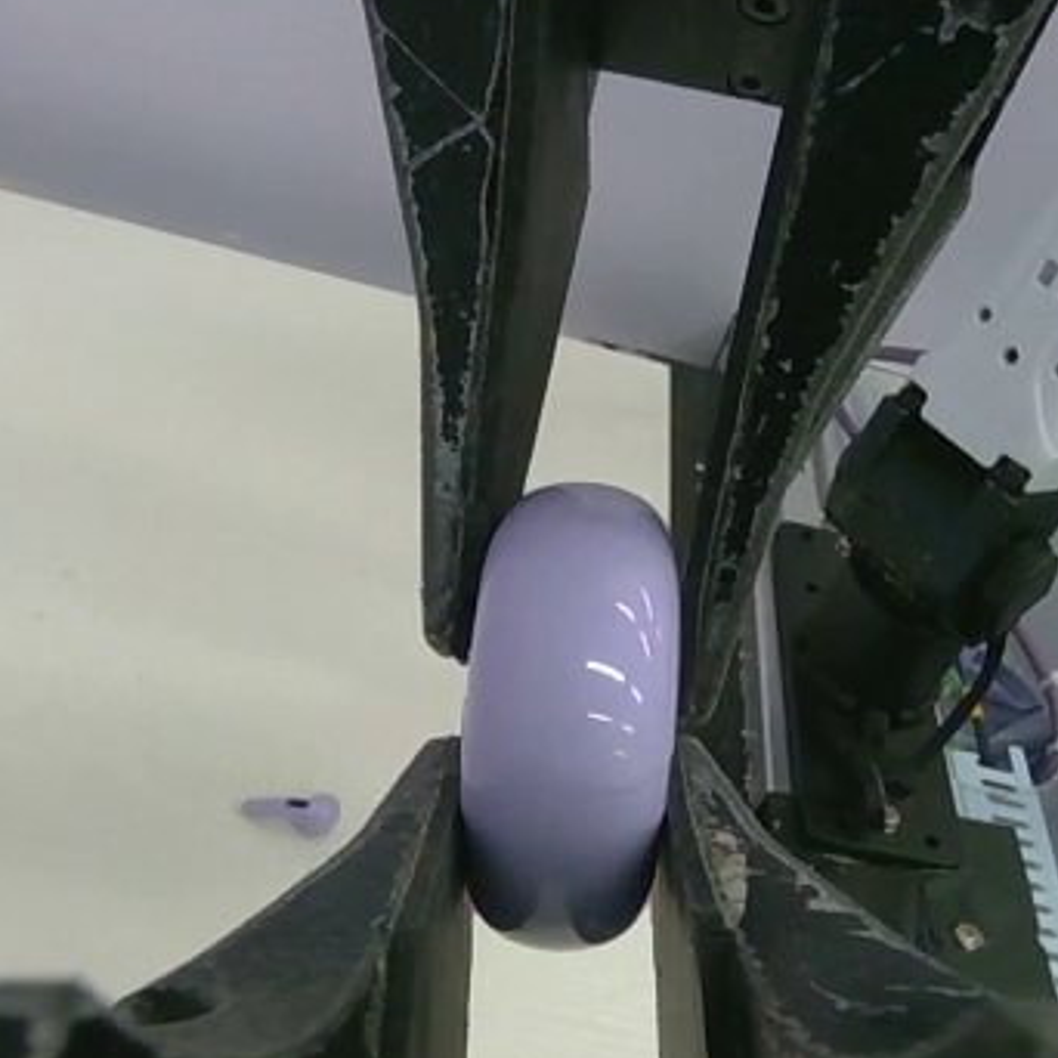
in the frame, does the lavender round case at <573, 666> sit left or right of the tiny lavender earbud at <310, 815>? right
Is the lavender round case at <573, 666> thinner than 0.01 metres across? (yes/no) no
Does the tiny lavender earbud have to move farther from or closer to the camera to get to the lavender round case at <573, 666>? closer
